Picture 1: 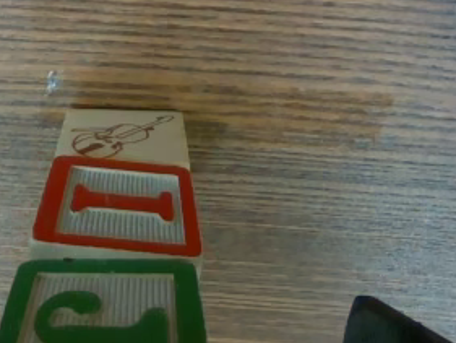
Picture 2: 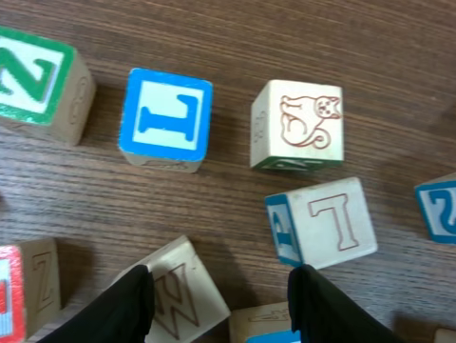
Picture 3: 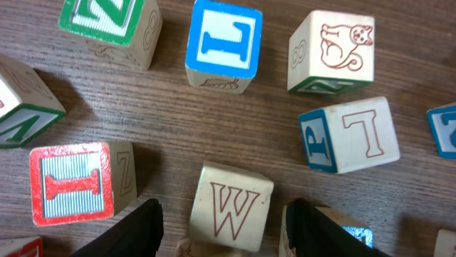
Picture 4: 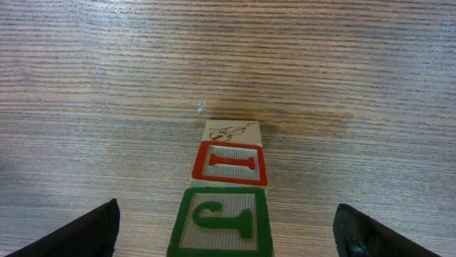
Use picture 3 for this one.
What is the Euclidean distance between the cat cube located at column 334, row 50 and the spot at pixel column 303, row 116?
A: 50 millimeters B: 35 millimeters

B: 35 millimeters

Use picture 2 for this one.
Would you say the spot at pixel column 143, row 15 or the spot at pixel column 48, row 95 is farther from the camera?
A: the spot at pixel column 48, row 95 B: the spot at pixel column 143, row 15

B: the spot at pixel column 143, row 15

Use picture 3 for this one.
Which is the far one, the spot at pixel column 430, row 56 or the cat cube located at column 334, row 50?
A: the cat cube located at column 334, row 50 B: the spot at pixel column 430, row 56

B: the spot at pixel column 430, row 56

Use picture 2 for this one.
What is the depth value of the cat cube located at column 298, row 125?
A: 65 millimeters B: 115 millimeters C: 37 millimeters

B: 115 millimeters

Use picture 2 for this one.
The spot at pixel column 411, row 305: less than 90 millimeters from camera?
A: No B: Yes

A: No

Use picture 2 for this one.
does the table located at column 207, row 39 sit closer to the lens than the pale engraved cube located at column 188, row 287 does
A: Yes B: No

B: No

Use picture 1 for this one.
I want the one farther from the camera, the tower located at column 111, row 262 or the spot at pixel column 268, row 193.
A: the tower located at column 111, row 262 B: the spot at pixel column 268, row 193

B: the spot at pixel column 268, row 193

